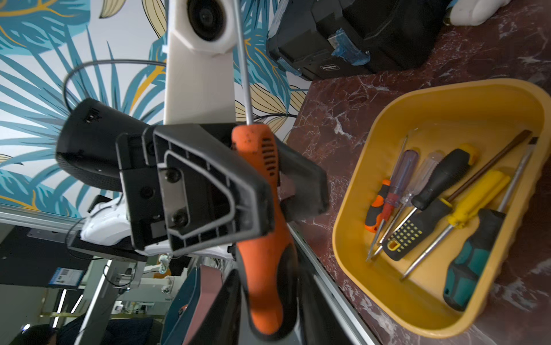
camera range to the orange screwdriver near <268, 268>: 7.1 centimeters
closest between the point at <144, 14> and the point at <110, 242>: the point at <110, 242>
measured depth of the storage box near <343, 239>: 29.8 centimeters
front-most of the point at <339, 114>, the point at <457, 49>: the point at <457, 49>
